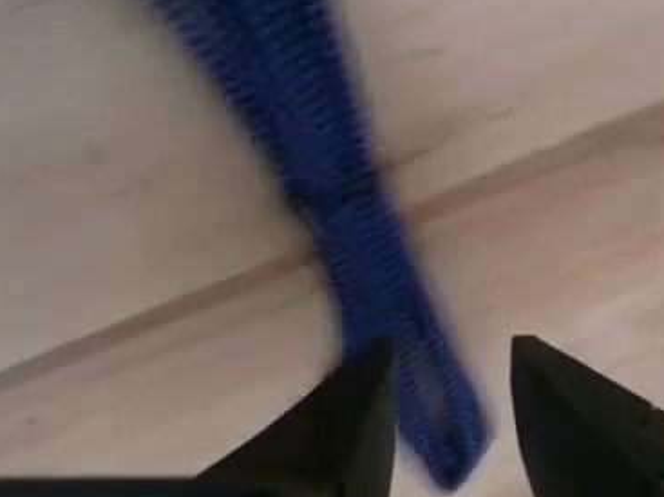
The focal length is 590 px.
### Which is the more faraway one, point (42, 423) or point (359, 391)?
It's point (42, 423).

### Give the depth of point (67, 24) relative to the camera. Answer in cm.
Depth: 9 centimetres.

### From the camera's point of view, which is nearer: point (248, 116) or point (663, 275)?
That's point (248, 116).

### Depth comparison between point (632, 365) and point (360, 29): which is farther?
Point (632, 365) is more distant.

### Any idea how far point (42, 423) is from point (248, 116), in cm?
~7 centimetres

### Measure the straight-line distance from point (663, 275) to point (632, 365). Answer in cm.
Close to 3 centimetres.

